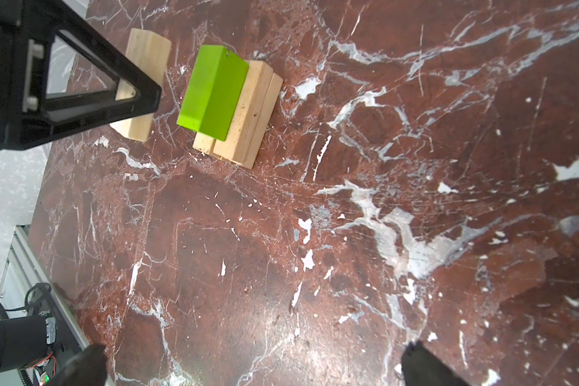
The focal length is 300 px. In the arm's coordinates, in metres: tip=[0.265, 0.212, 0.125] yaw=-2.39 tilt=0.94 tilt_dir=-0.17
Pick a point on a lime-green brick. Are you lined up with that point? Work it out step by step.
Lime-green brick: at (219, 72)
Spot straight below the gripper: (368, 312)
Offset right in the picture: about -0.072 m
Offset up in the picture: about 0.155 m
Picture right, in the arm's axes = (cos(yaw), sin(yaw)) = (cos(-2.39), sin(-2.39)) = (-0.731, -0.683)
Picture up, in the arm's axes = (-sin(yaw), cos(yaw)) = (0.683, -0.731)
Move = offset right * picture right + offset up * picture up = -0.072 * (-0.731, -0.683) + 0.155 * (0.683, -0.731) = (0.158, -0.064) m
Goal = tip + move = (0.265, 0.212) + (0.158, -0.064) = (0.423, 0.148) m
Distance to move = sqrt(0.158^2 + (-0.064)^2) = 0.170 m
Lined up (within 0.02 m)? 0.170 >= 0.02, so no
